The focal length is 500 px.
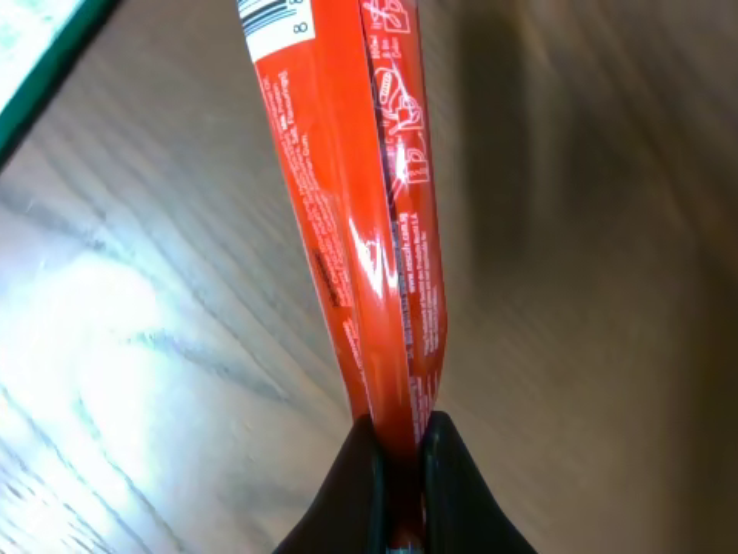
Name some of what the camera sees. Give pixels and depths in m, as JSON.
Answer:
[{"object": "thin red packet", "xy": [369, 216], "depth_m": 0.077}]

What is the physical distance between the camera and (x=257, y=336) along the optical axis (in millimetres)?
212

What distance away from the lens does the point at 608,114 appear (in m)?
0.217

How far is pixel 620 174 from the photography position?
8.68 inches

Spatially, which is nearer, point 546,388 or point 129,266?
point 129,266

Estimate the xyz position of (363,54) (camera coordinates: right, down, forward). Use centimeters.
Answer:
(-0.1, -3.3, 7.4)

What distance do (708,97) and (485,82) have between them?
108 millimetres

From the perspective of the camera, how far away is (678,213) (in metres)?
0.225

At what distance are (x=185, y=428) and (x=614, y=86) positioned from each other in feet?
0.783

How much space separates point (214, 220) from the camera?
8.10 inches

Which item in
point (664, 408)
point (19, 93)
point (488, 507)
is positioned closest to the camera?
point (488, 507)

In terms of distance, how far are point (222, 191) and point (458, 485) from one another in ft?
0.553

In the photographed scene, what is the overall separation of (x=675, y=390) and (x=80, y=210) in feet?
0.907

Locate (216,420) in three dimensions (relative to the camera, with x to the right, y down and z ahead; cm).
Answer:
(-6.4, 6.1, 21.4)

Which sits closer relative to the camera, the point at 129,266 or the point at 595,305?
the point at 129,266

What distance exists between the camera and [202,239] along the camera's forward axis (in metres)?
0.206

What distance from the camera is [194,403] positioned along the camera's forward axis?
8.36 inches

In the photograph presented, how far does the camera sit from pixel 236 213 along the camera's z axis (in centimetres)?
20.6
